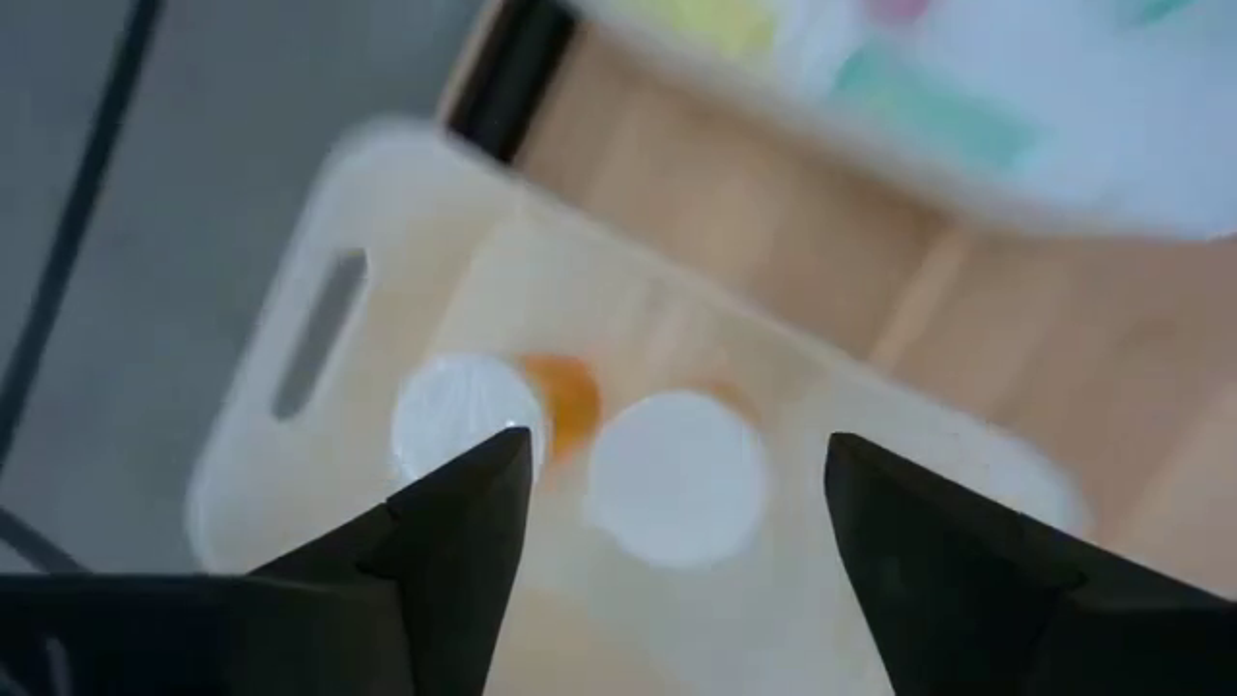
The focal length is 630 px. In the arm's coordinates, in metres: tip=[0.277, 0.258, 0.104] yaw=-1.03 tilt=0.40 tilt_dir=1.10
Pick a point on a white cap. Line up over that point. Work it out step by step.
White cap: pixel (677, 466)
Spot straight below the gripper: (697, 444)
Gap right in the picture ≈ -0.004 m
Gap up in the picture ≈ -0.005 m
Picture right, in the arm's axes = (cos(yaw), sin(yaw)) = (cos(-1.03), sin(-1.03)) = (0.515, -0.857)
Picture up, in the arm's axes = (-sin(yaw), cos(yaw)) = (0.857, 0.515)
Move = gap right * picture right + gap up * picture up = -0.004 * (0.515, -0.857) + (-0.005) * (0.857, 0.515) = (-0.006, 0.001) m
Goal = tip + move = (0.277, 0.258) + (-0.006, 0.001) = (0.271, 0.259) m
Distance to move = sqrt((-0.006)^2 + 0.001^2) = 0.006 m
Already lined up (within 0.02 m)? 0.006 < 0.02, so yes
